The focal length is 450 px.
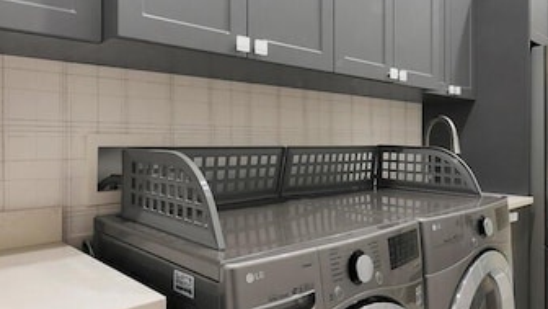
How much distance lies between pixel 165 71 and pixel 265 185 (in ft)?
1.89

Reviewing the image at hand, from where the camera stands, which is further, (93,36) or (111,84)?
(111,84)

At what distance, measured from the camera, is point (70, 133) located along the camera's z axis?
1.43 metres

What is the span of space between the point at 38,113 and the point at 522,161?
2342mm

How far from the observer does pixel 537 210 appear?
7.94 feet

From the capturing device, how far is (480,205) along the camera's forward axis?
66.2 inches

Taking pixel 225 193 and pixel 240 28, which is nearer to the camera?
pixel 240 28

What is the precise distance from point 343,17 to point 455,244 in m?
0.90

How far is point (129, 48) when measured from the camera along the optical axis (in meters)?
1.24

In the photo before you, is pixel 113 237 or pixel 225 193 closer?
pixel 113 237

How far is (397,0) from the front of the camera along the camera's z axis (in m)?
1.97

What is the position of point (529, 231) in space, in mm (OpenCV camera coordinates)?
(1406, 420, 2459)

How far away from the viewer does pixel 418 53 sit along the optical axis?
2.12 meters

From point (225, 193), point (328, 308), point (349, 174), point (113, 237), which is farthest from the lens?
point (349, 174)

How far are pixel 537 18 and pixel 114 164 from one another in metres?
2.41

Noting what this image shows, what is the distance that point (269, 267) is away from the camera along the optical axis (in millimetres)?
932

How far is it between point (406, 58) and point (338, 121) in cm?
47

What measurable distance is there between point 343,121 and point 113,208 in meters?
1.26

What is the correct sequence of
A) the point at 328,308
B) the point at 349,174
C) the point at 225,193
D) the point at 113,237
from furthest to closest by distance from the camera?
the point at 349,174
the point at 225,193
the point at 113,237
the point at 328,308

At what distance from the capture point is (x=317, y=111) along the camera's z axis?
2208mm

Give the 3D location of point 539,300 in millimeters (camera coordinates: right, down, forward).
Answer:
(1462, 798, 2469)

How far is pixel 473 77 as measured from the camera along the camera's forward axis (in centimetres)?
260

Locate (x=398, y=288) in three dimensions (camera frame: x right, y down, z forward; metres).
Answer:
(0.34, 0.36, 1.22)
